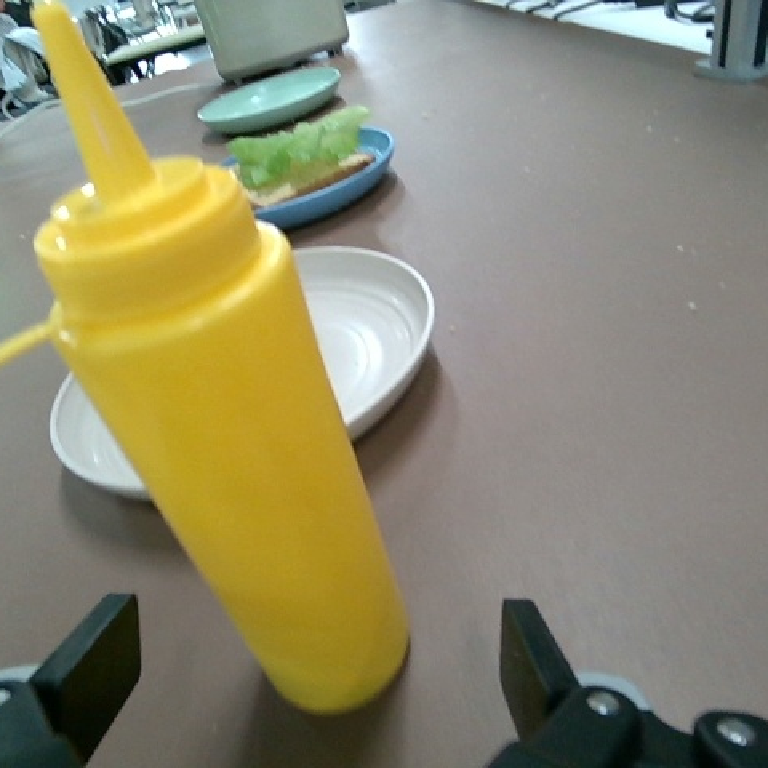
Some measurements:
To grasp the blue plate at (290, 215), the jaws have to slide left.
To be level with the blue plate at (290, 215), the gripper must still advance 330 millimetres.
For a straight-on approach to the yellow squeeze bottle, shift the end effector 19 millimetres left and 75 millimetres up.
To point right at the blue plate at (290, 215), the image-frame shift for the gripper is up.
